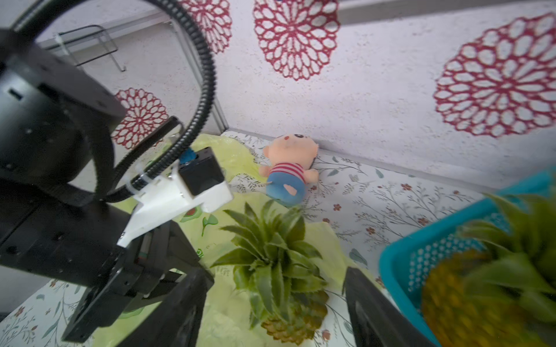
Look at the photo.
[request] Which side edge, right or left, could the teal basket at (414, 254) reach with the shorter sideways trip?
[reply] Right
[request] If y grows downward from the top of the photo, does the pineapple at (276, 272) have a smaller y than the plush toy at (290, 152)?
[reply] No
